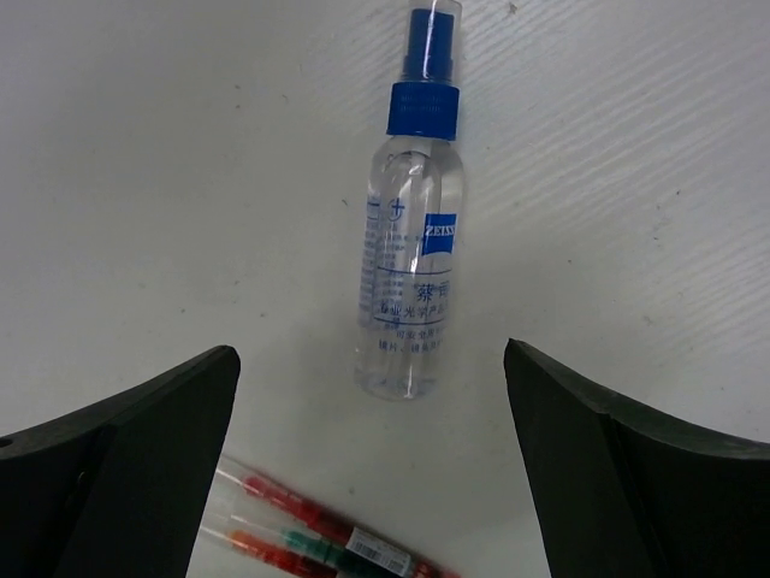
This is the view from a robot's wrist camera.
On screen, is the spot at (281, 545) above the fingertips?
No.
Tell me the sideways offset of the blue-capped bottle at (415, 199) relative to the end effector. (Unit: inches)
0.6 inches to the right.
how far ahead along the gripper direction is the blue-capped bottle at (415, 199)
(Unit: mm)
45 millimetres.
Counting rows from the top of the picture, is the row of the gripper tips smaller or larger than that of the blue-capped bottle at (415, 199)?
Larger.
